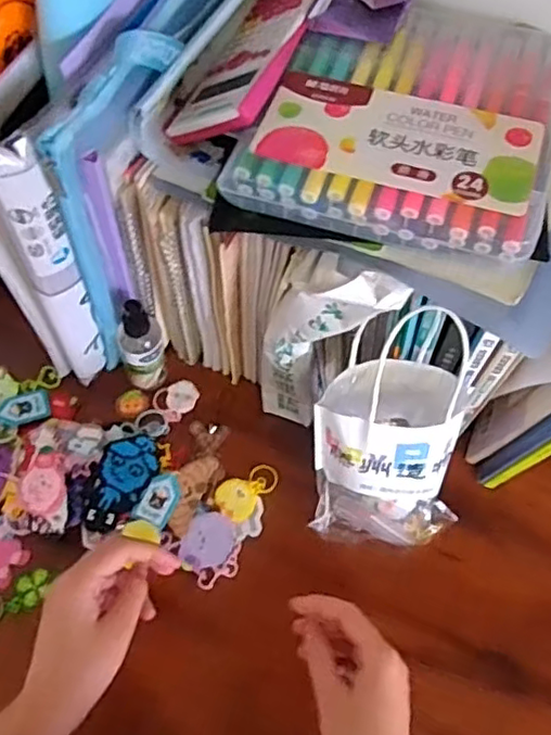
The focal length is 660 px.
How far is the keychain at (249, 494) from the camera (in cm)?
60.5
